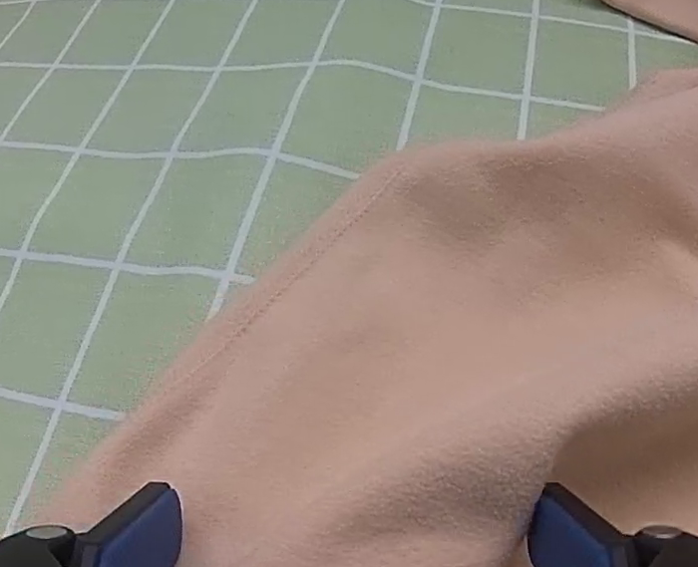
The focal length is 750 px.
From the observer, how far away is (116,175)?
0.786 feet

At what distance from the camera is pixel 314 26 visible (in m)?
0.271

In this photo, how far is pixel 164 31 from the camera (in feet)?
0.926

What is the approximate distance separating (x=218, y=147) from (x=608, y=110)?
0.425 feet

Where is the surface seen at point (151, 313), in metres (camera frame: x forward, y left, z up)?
(0.208, 0.056, -0.008)

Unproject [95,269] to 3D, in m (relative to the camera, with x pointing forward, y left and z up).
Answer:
(0.219, 0.077, 0.005)

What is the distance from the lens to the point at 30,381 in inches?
7.87

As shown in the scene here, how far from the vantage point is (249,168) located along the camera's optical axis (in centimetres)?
23.4

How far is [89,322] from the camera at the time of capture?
209 mm

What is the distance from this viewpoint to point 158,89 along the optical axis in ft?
0.861

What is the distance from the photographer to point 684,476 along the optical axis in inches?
5.74

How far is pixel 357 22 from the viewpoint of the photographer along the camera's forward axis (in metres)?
0.270

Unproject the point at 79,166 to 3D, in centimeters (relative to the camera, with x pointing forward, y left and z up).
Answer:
(24.4, 9.3, 4.1)
